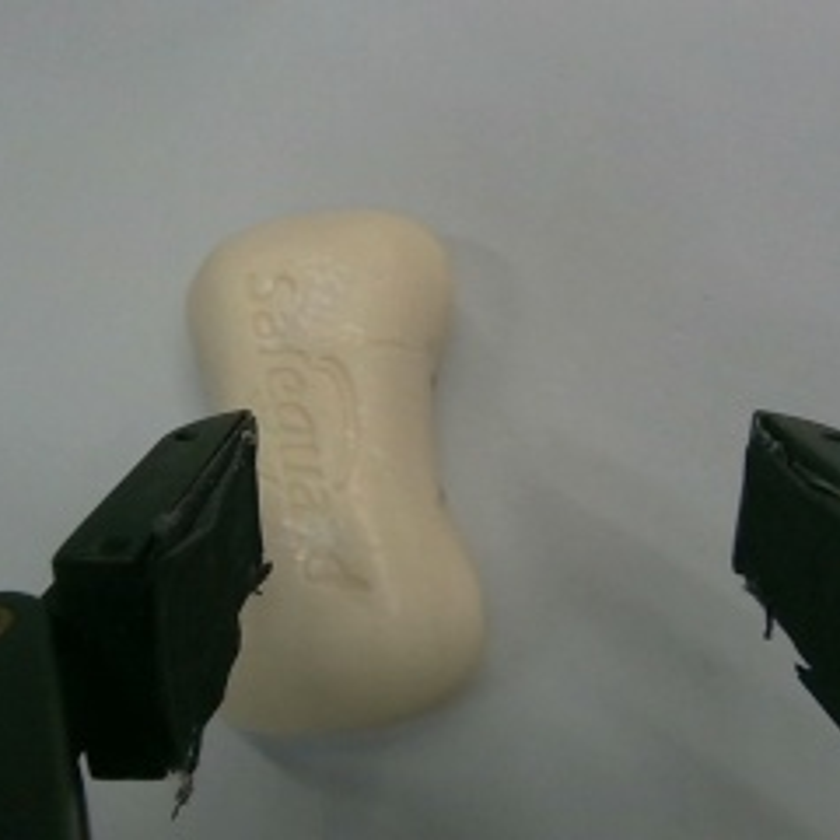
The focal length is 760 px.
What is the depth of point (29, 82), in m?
0.197
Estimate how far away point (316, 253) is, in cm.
13.6
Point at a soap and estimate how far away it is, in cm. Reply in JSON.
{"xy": [320, 292], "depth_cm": 13.3}
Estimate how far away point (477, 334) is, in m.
0.162
